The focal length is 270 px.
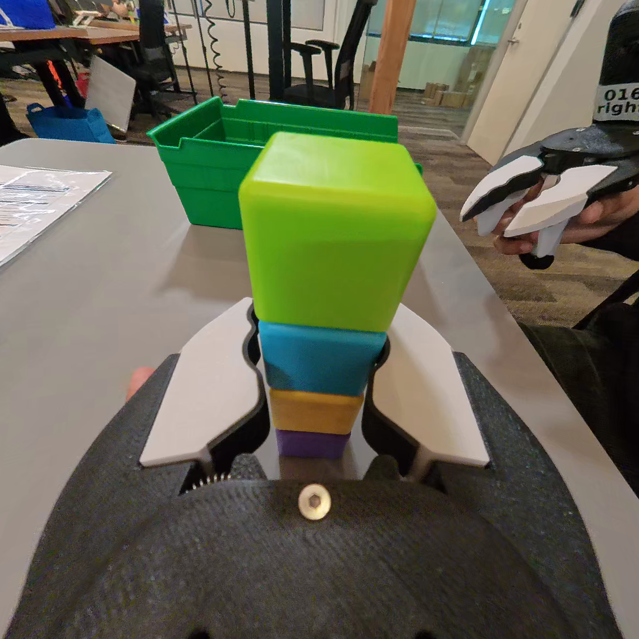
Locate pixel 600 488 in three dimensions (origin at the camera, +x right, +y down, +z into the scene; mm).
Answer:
(183, 110, 175)

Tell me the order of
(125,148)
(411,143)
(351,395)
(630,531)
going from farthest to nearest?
(411,143)
(125,148)
(630,531)
(351,395)

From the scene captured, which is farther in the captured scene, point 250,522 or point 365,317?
point 365,317

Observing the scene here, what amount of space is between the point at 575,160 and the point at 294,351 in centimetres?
29.8

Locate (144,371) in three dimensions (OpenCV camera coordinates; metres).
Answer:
(-0.134, 0.040, 0.205)

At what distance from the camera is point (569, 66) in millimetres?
1970

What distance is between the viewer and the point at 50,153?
0.47 m

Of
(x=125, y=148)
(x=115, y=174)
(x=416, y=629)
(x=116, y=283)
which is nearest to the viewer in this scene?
(x=416, y=629)

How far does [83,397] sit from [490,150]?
3.83m

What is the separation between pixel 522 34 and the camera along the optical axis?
8.159 ft

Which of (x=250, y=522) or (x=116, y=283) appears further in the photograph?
(x=116, y=283)

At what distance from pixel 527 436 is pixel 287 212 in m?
0.08

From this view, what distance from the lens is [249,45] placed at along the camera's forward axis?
2305 millimetres

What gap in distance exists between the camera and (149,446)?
0.06m

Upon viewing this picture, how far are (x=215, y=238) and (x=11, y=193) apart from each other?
0.30m

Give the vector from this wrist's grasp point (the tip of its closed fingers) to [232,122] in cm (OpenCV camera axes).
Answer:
(-13.6, -30.1, 27.9)

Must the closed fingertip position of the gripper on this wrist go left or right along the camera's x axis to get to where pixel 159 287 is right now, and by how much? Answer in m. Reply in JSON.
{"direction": "left", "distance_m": 0.160}

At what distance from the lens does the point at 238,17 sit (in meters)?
4.77

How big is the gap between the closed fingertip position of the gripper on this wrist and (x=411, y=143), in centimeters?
389.5

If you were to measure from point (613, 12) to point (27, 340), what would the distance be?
3.38m

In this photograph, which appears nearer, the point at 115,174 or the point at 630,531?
the point at 630,531

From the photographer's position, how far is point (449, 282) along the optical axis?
1.020ft

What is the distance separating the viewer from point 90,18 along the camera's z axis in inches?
98.87

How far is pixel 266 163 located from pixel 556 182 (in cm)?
26.2

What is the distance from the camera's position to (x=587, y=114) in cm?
211.6

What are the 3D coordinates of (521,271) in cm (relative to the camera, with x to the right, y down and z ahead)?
(120.2, -28.9, 159.9)

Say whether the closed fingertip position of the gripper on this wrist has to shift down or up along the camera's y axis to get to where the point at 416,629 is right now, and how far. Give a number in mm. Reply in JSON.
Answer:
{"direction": "down", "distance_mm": 53}
